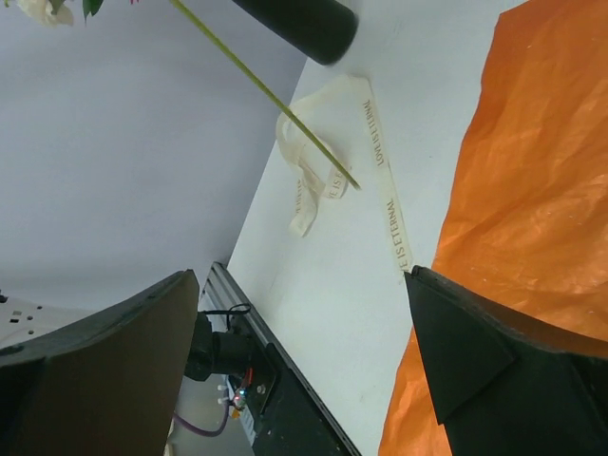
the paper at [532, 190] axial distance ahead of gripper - 13.0 cm
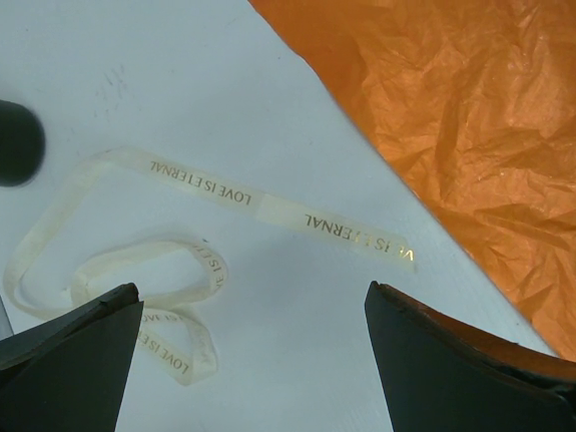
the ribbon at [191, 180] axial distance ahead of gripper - 21.2 cm
